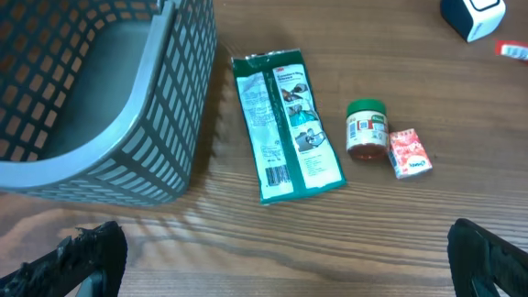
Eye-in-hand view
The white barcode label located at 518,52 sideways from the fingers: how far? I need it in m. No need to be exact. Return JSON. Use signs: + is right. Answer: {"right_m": 0.30}
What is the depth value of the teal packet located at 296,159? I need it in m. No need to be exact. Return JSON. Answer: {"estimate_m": 0.49}
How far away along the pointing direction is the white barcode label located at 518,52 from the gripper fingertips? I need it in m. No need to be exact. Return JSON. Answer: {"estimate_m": 0.33}
